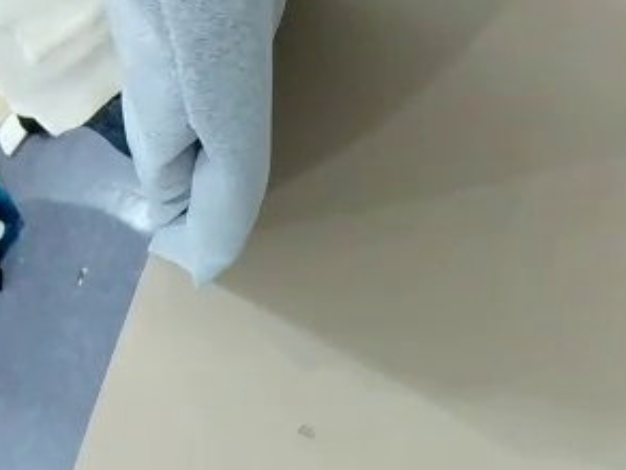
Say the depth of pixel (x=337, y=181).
0.535 m
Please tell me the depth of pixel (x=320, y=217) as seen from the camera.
0.533 m
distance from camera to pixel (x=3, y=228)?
2.045 m
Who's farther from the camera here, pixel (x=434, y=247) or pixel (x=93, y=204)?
pixel (x=93, y=204)
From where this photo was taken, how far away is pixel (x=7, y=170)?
2.143 m
